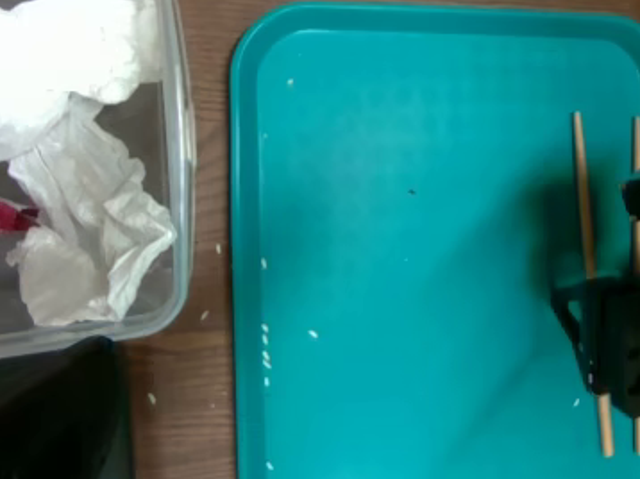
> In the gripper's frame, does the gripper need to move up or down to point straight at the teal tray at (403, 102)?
Move down.
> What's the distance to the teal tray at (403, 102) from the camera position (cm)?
37.9 cm, roughly.
